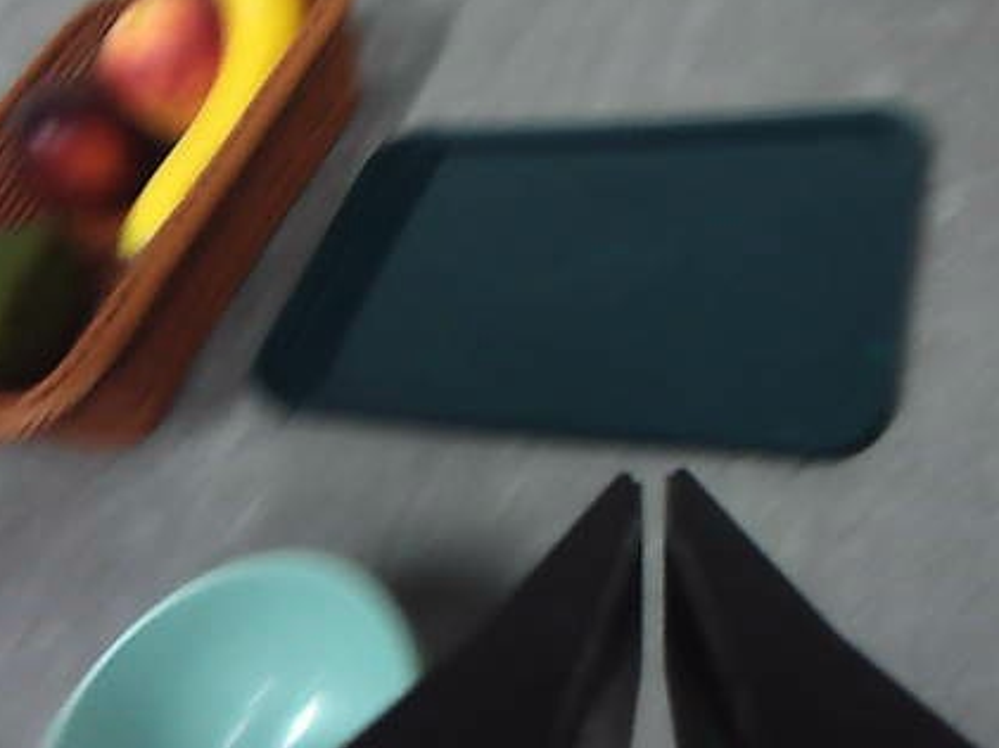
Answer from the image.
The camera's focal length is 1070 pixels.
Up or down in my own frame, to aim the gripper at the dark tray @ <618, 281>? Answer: Down.
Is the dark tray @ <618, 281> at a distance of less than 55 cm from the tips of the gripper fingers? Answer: Yep.
